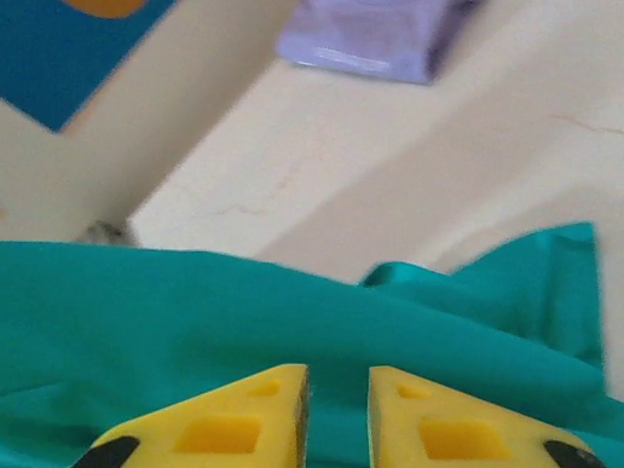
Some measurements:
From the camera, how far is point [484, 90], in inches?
The camera is 18 in from point [484, 90].
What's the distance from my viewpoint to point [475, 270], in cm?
Roughly 37 cm.
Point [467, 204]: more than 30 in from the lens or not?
No.
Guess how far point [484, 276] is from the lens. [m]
Somewhere near 0.36 m.
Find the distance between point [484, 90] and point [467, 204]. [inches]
Best guess: 5 in.
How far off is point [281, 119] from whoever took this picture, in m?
Its depth is about 0.61 m.
